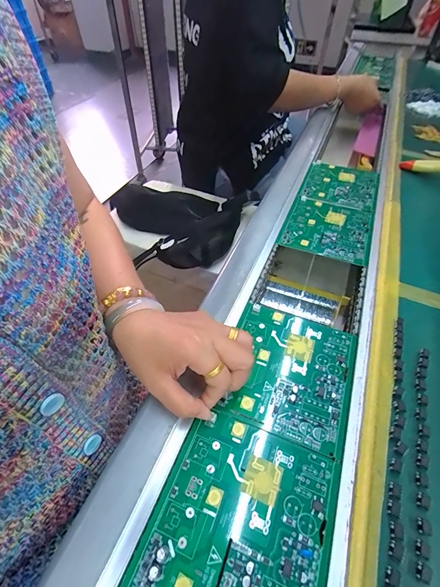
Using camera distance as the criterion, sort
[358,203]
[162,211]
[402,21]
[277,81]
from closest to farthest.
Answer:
[358,203], [277,81], [162,211], [402,21]

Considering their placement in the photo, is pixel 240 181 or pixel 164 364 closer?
pixel 164 364

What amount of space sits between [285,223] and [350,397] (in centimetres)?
27.2

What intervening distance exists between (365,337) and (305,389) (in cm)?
9.3

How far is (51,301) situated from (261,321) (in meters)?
0.212

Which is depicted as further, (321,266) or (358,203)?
(321,266)

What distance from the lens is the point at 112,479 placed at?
23.4cm

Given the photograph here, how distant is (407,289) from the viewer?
13.69 inches

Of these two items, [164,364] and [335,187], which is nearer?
[164,364]

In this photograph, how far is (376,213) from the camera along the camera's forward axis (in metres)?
0.474

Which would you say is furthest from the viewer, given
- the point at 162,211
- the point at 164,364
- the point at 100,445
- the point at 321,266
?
the point at 162,211

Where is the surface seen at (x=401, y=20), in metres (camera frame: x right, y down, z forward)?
(0.938, -1.408, 1.560)

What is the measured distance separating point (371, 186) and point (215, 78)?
1.846ft

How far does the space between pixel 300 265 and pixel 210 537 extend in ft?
1.418

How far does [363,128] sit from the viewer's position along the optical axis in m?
0.869

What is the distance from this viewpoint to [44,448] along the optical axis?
227 millimetres

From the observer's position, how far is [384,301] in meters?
0.340

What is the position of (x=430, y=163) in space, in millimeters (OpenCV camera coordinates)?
(364, -224, 521)

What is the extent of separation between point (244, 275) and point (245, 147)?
64.3 centimetres

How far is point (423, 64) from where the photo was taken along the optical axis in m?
1.057

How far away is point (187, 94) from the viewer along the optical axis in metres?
0.913

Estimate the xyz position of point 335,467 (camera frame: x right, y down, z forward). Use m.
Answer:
(0.093, 0.141, 0.245)

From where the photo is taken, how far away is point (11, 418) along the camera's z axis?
191 millimetres
